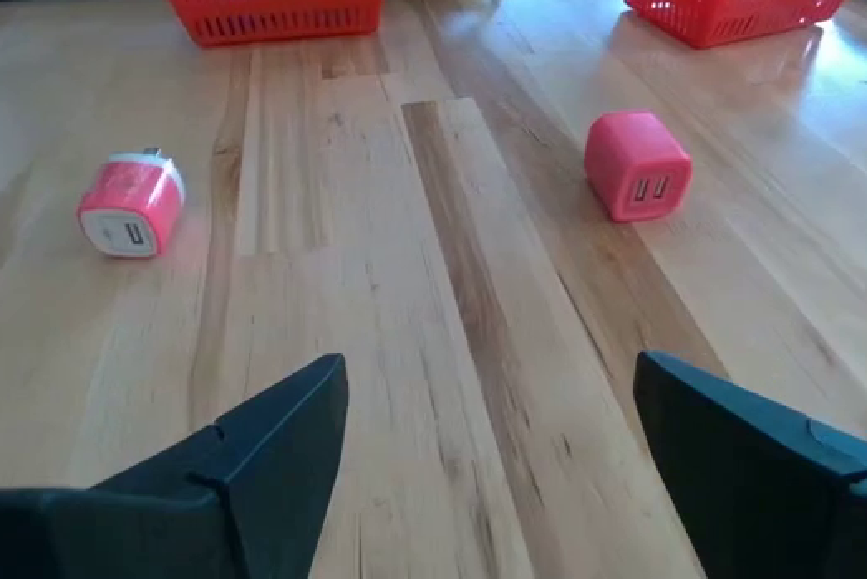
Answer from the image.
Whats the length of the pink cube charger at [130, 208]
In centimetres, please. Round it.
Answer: around 5 centimetres
